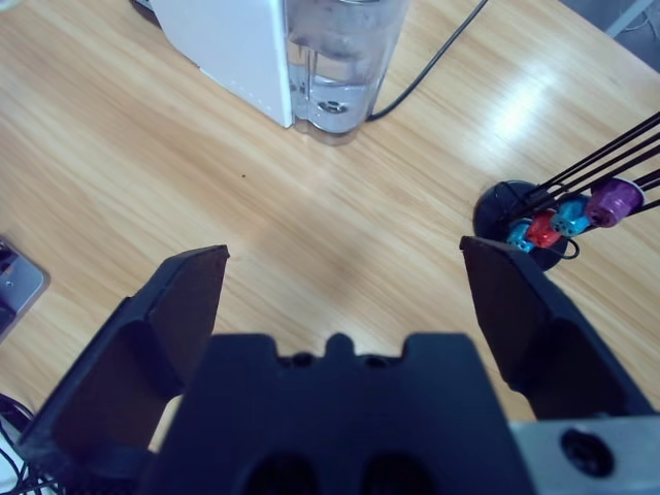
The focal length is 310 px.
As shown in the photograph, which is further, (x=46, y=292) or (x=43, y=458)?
(x=46, y=292)

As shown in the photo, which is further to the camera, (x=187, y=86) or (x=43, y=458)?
(x=187, y=86)

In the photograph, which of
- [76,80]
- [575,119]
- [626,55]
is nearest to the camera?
[76,80]

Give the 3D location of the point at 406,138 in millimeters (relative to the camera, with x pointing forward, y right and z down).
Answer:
(362, 80, -146)

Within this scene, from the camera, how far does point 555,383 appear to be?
0.074m

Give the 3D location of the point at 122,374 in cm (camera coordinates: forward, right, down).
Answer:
(6.8, -4.8, 2.5)

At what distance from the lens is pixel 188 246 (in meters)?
0.311

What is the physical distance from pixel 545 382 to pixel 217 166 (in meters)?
0.341

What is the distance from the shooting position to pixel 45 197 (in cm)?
30.6

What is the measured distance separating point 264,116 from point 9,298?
309 millimetres

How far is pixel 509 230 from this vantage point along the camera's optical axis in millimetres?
321

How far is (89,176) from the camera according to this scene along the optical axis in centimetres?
31.5

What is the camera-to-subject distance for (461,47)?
396mm

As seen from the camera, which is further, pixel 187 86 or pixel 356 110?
pixel 187 86

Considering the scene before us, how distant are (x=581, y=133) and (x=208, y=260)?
19.10 inches

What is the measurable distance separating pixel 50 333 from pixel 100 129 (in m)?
0.216

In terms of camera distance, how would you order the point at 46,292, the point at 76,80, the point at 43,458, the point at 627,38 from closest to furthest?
1. the point at 43,458
2. the point at 46,292
3. the point at 76,80
4. the point at 627,38

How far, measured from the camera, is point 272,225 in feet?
1.066

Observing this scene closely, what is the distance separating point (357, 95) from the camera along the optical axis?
11.13 inches

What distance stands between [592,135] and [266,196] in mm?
421

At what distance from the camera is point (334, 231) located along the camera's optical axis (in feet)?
1.084

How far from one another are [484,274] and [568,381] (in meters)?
0.041

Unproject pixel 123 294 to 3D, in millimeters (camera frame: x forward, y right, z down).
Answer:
(295, -209, 31)
